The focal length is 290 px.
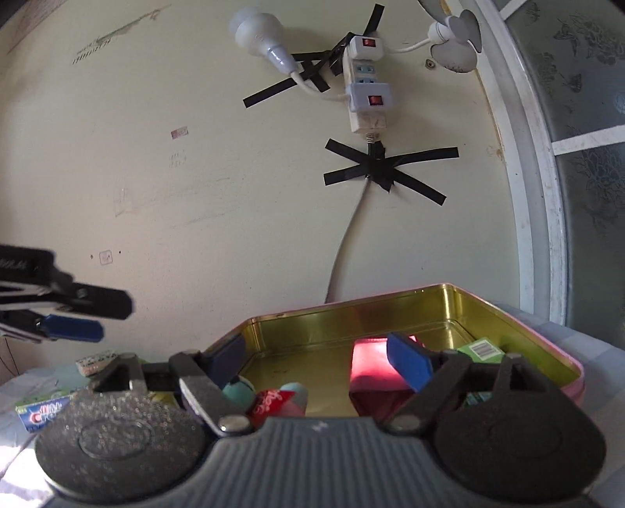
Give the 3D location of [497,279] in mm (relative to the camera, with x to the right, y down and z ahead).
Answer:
(313, 18, 449)

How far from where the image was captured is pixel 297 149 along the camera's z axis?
41.0 cm

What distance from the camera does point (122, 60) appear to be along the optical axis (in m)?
0.364

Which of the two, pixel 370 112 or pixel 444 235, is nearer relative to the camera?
pixel 370 112

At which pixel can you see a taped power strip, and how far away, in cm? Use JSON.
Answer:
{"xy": [367, 98], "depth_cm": 34.1}

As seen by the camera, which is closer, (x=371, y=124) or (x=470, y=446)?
(x=470, y=446)

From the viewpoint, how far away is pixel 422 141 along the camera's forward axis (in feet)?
1.361

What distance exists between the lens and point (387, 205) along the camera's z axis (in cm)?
42.6

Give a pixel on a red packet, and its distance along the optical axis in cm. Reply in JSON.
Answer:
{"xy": [370, 365], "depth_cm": 23.0}

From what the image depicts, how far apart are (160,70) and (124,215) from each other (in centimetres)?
27.4

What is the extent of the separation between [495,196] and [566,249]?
0.526 ft

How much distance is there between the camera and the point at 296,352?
1.339ft

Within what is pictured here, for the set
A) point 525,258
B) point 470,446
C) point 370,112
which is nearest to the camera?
point 470,446

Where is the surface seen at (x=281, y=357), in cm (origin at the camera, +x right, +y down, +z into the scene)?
(-5.6, 12.6, 39.9)

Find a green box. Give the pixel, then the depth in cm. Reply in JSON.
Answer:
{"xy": [481, 349], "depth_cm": 22.9}

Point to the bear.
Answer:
(273, 397)

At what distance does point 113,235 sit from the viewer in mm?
415

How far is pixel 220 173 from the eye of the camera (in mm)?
410

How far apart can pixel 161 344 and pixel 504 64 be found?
2.604 ft

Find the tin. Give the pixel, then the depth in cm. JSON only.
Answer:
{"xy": [351, 317], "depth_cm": 40.5}

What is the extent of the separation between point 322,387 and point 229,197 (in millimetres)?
298

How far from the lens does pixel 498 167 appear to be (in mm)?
423
